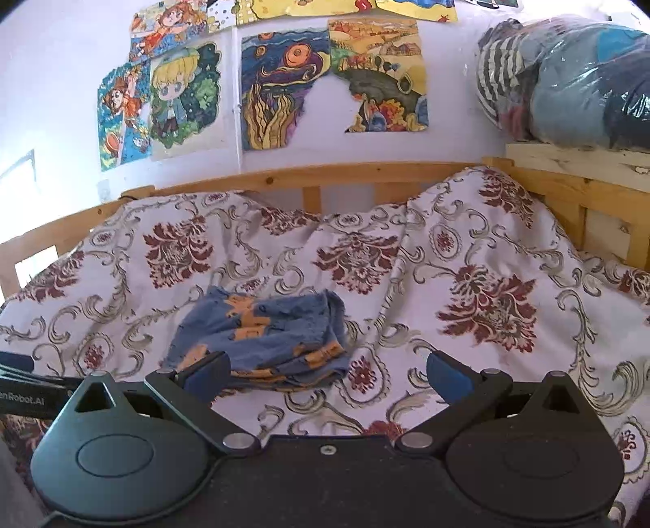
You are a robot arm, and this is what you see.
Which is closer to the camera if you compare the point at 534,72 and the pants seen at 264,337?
Should be the pants seen at 264,337.
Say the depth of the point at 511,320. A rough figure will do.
Estimated at 331 millimetres.
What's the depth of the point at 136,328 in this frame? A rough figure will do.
Roughly 405 millimetres from the viewpoint.
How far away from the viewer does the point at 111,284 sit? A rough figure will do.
Roughly 413 millimetres from the viewpoint.
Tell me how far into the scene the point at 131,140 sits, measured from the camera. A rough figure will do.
Depth: 765 millimetres.
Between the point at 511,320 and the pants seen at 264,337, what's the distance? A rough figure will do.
That's roughly 303 millimetres.
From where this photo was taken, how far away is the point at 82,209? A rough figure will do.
Roughly 850 millimetres.
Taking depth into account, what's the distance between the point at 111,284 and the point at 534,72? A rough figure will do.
They're about 884 millimetres apart.
